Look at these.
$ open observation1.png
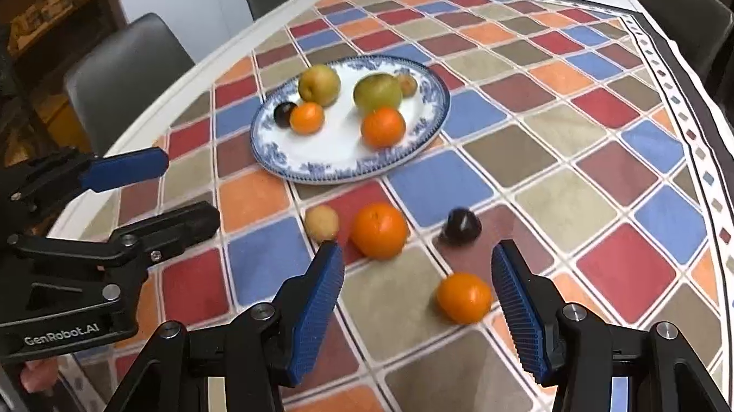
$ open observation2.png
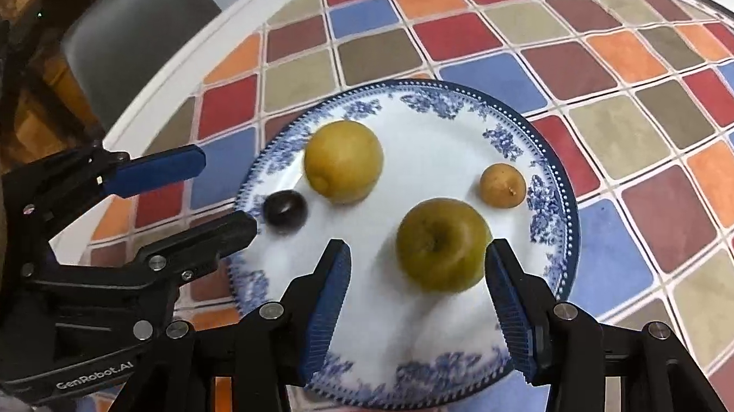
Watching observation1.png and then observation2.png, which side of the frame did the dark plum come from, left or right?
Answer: right
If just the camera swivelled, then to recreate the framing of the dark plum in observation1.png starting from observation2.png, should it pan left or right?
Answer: left
